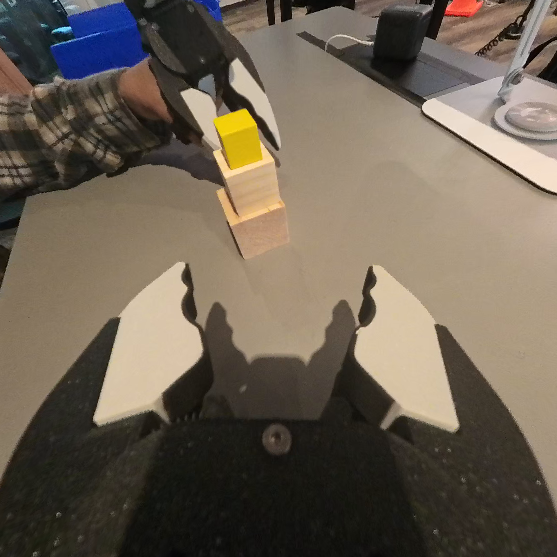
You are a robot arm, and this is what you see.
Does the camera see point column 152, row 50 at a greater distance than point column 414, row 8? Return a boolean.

false

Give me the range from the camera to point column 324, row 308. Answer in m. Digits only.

0.202

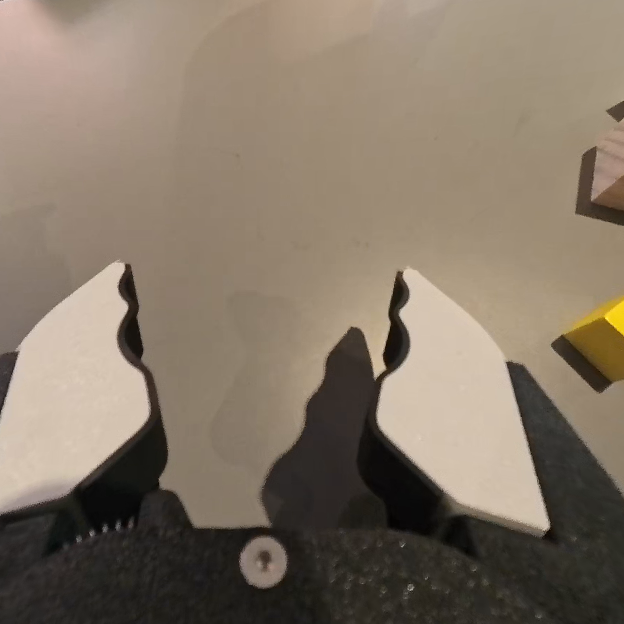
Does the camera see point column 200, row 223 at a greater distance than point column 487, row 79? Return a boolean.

false

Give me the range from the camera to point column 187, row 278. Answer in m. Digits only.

0.185

